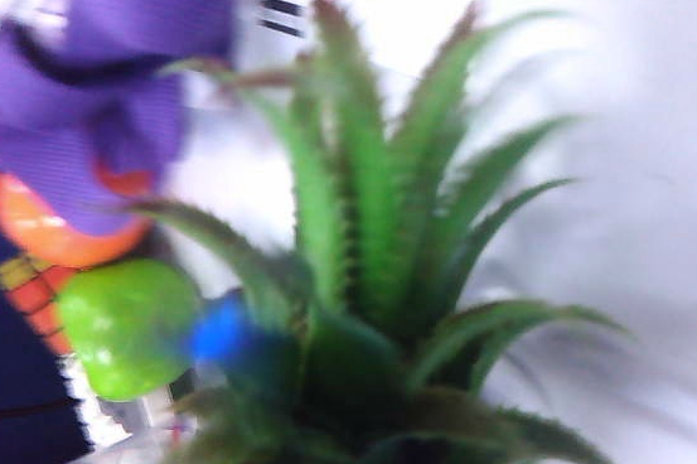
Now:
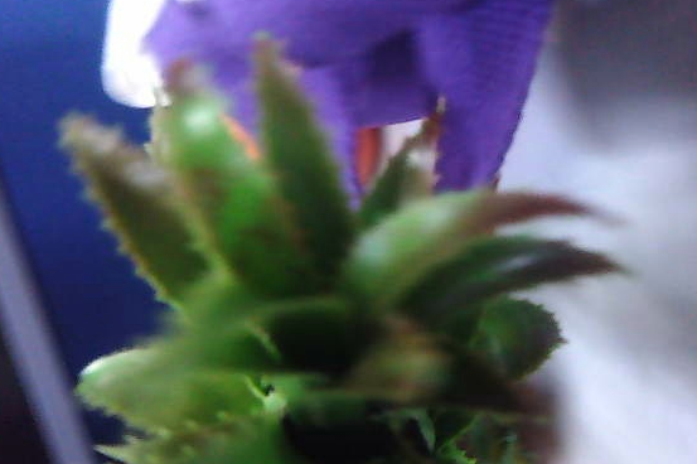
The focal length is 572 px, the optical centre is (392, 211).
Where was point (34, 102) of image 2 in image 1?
out of view
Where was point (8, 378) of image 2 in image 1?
out of view
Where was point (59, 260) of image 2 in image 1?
out of view
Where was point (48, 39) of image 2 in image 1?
out of view
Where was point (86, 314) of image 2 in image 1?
out of view
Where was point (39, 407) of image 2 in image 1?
out of view
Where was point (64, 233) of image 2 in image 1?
out of view
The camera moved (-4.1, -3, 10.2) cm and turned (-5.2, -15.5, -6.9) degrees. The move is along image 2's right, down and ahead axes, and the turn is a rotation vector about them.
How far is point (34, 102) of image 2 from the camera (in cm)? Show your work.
In image 1: out of view, so can't triangulate
Depth ≈ 37.3 cm
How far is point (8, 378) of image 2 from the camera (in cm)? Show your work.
In image 1: out of view, so can't triangulate
Depth ≈ 29.4 cm
